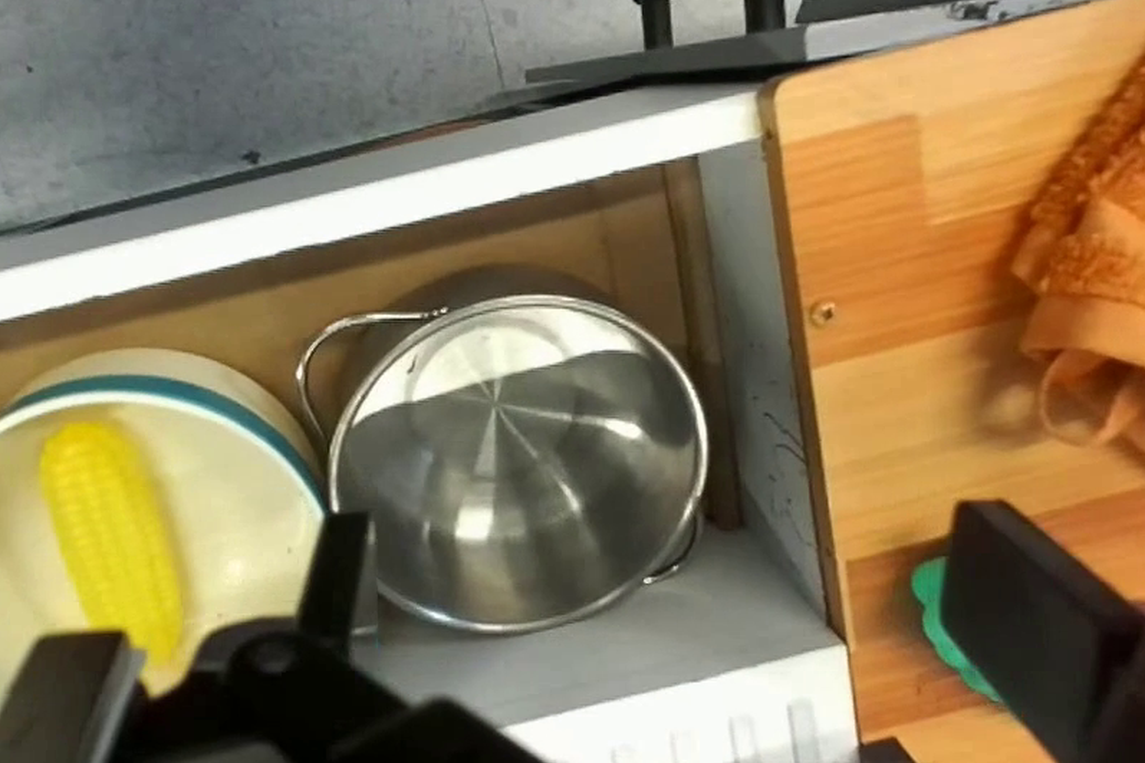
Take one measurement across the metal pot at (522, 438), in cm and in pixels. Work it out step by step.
Physical size ~ 12.3 cm
Opposite edges: (446, 279), (580, 617)
Apparent size = sqrt((580 - 446)**2 + (617 - 279)**2) = 364 px
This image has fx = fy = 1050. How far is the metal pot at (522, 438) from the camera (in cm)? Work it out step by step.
Distance from the camera = focal length * physical size / apparent size = 1050 * 12.3 / 364 = 35.5 cm
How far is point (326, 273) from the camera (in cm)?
35.3
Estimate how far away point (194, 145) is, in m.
0.79
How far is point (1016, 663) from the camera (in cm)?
13.3
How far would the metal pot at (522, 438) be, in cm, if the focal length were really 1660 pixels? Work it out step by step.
Distance from the camera = focal length * physical size / apparent size = 1660 * 12.3 / 364 = 56.1 cm
